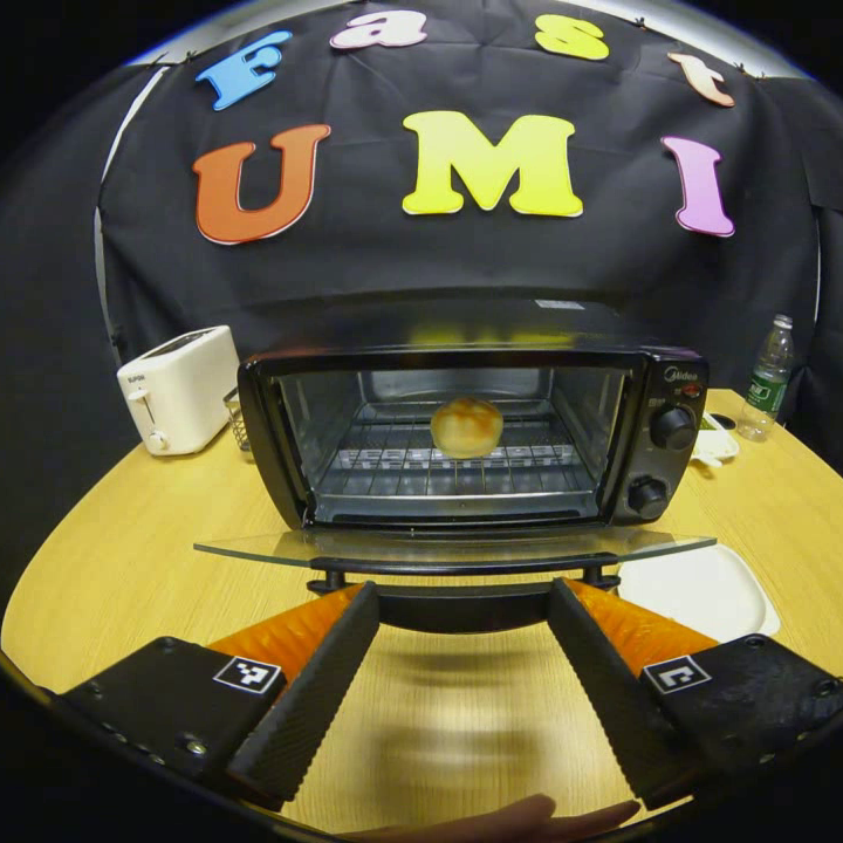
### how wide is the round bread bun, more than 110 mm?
nope

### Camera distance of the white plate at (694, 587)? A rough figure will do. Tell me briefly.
Roughly 245 mm.

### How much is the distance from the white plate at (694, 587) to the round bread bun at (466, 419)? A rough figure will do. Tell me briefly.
Around 263 mm.

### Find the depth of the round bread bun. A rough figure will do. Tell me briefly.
328 mm from the camera.

